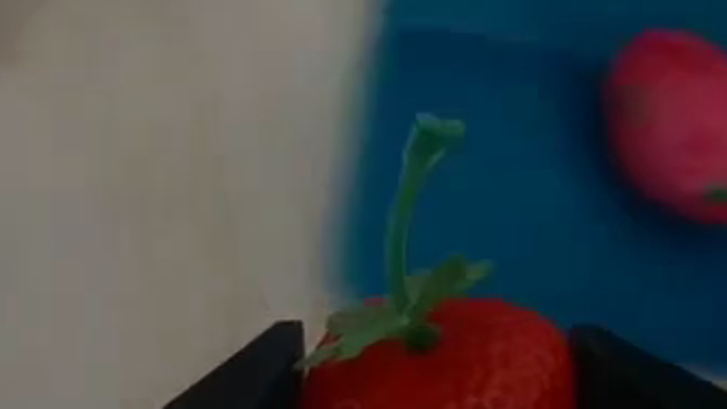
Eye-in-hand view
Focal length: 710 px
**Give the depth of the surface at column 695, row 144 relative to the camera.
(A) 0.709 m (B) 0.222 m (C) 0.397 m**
B

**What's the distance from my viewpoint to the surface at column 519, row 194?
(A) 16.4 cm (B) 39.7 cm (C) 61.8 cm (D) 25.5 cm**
D

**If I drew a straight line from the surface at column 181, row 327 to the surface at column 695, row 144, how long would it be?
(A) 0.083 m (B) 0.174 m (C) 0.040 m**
B

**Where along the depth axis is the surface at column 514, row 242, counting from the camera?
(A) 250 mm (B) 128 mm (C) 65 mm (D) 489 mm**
A

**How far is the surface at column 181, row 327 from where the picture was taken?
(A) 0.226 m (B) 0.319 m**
A

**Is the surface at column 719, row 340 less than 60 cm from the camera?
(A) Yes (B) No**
A

